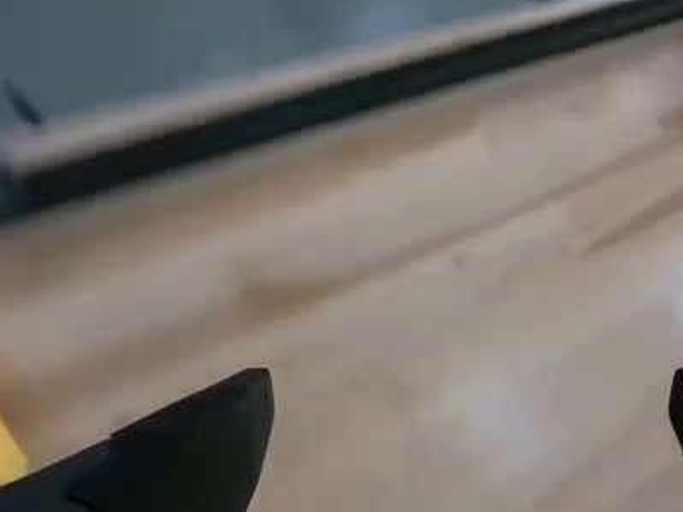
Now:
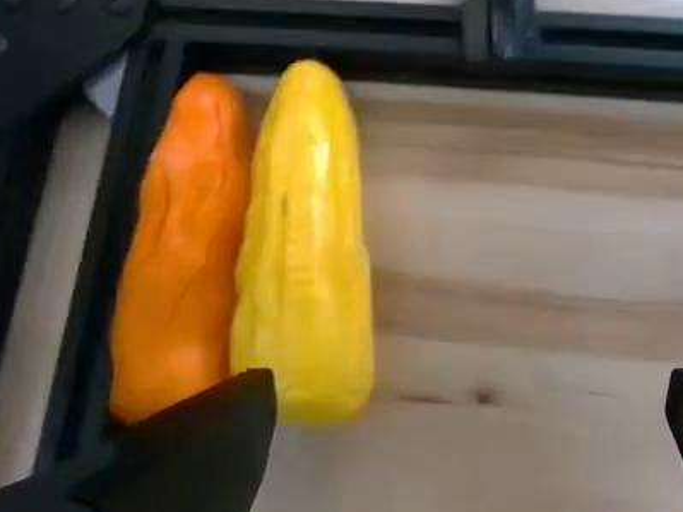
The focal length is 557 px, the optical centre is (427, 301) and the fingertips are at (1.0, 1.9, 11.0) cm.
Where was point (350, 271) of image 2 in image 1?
out of view
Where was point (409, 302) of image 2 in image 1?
[42, 392]
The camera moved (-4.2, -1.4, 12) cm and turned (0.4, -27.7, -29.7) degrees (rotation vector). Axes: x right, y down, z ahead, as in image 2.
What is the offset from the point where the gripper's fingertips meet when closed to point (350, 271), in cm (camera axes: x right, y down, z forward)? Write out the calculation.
In image 1: out of view, so can't triangulate
Estimated depth ≈ 16.3 cm
Right of the camera = (x − centre x) × depth / focal length = (350 − 427) × 16.3 / 557 = -2.3 cm
Down from the camera = (y − centre y) × depth / focal length = (271 − 301) × 16.3 / 557 = -0.9 cm
Offset = (right, down, depth) − fingertips = (-2.3, -0.9, 16.3) − (1.0, 1.9, 11.0) = (-3.3, -2.8, 5.3) cm
Between the fingers? no
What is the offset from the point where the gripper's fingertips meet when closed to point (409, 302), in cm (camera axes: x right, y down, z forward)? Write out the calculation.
In image 1: (42, 392)
Lens distortion: too large to triangulate
Estimated depth ≈ 19.5 cm
Right of the camera = (x − centre x) × depth / focal length = (409 − 427) × 19.5 / 557 = -0.6 cm
Down from the camera = (y − centre y) × depth / focal length = (302 − 301) × 19.5 / 557 = 0.0 cm
Offset = (right, down, depth) − fingertips = (-0.6, 0.0, 19.5) − (1.0, 1.9, 11.0) = (-1.6, -1.9, 8.5) cm
Between the fingers? no
